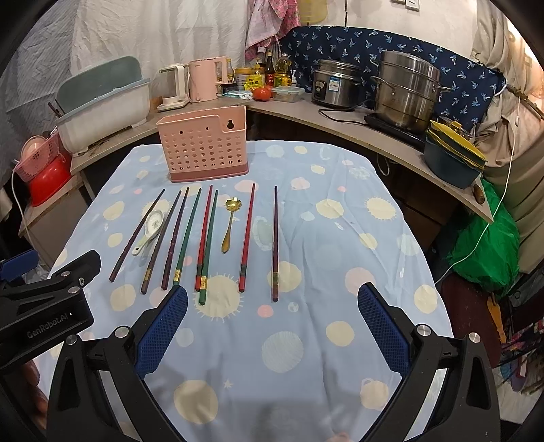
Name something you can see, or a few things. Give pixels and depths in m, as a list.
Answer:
- curved counter [350,131]: 0.667 m
- small gold spoon [230,222]: 0.351 m
- steel pot [406,94]: 0.544 m
- pink perforated utensil holder [204,149]: 0.398 m
- white ceramic spoon [148,231]: 0.324 m
- rice cooker [335,83]: 0.801 m

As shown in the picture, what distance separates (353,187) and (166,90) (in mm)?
962

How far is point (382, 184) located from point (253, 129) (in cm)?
82.1

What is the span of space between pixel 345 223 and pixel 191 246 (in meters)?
0.256

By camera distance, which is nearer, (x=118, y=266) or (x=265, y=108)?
(x=118, y=266)

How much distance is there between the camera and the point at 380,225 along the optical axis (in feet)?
1.126

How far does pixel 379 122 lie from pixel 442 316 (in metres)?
0.751

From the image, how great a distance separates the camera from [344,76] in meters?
0.765

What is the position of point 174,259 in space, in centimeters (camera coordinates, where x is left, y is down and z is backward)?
(14.9, 4.6, -29.3)

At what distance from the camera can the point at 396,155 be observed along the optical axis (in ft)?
1.849

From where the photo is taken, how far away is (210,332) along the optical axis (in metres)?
0.219

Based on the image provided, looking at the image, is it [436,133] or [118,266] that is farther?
[436,133]

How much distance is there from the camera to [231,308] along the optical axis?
0.801 feet

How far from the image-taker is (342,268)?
0.942ft

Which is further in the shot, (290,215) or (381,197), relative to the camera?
(381,197)

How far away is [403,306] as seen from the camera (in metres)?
0.239

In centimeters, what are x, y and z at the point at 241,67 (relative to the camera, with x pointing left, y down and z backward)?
(20.5, -102.7, -104.3)

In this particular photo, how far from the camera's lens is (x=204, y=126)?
0.363m
